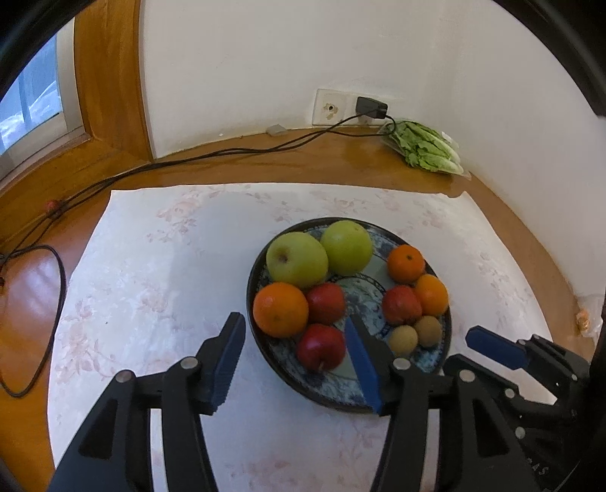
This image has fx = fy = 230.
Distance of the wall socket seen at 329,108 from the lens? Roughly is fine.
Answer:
43 centimeters
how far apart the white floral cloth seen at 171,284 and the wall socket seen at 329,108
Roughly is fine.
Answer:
47 centimeters
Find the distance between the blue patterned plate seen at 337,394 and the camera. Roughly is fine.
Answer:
13 centimeters
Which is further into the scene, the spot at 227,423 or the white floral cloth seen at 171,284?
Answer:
the white floral cloth seen at 171,284
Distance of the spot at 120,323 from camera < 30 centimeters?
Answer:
yes
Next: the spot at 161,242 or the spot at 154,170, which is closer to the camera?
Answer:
the spot at 161,242
